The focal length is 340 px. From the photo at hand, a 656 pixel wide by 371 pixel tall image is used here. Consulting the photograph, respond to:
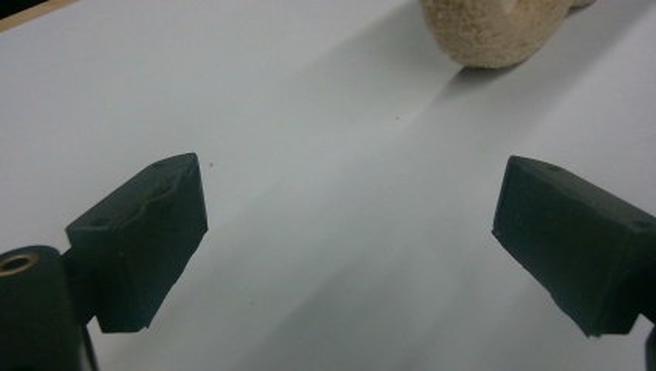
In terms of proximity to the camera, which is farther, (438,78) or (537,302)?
(438,78)

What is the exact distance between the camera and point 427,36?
22.5 cm

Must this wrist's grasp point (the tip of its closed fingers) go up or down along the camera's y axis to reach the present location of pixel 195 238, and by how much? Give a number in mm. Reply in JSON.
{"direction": "down", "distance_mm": 18}

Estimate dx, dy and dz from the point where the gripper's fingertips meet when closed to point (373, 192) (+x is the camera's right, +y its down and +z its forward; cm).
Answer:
(1.6, 0.8, 4.6)

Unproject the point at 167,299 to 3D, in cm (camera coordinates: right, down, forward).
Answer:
(-6.4, 4.5, 13.3)

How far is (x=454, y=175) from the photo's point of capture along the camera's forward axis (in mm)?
154

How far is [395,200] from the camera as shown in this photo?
150mm

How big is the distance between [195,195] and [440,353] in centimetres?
9.2

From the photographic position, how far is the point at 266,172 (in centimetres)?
16.8

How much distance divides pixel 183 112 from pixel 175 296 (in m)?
0.117

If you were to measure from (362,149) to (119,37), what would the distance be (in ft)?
0.776

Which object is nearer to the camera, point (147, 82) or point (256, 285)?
point (256, 285)

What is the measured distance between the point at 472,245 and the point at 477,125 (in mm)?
69

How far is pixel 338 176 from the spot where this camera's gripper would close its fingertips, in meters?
0.053

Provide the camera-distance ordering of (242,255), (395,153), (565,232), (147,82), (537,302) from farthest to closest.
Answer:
(147,82) → (395,153) → (242,255) → (537,302) → (565,232)

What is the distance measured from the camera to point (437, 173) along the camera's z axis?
15.6 cm

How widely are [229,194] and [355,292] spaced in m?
0.077

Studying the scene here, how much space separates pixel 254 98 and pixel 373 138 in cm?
8.1

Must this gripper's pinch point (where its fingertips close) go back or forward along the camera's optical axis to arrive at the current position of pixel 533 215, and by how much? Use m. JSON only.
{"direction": "back", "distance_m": 0.028}

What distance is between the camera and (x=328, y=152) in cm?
17.1

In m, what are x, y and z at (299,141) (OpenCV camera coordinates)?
(-0.015, -0.024, 0.178)

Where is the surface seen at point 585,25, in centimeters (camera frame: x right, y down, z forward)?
(16.4, -10.2, 21.3)

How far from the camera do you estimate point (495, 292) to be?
0.121 m

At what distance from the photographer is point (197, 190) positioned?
8.8 cm

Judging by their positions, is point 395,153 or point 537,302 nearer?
point 537,302

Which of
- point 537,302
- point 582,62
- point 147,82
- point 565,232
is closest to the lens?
point 565,232

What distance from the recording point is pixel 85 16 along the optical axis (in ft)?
1.000
